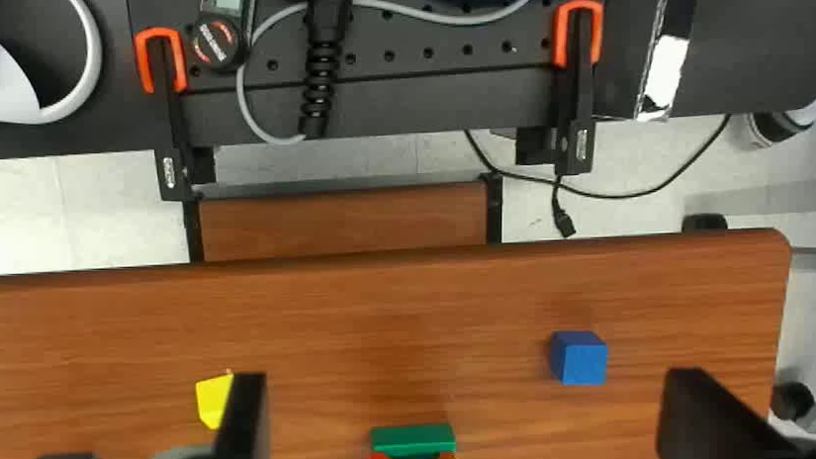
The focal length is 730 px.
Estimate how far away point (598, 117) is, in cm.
51.6
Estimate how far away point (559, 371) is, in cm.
51.3
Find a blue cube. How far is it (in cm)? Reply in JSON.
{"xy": [580, 351], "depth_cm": 50.2}
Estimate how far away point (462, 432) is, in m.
0.55
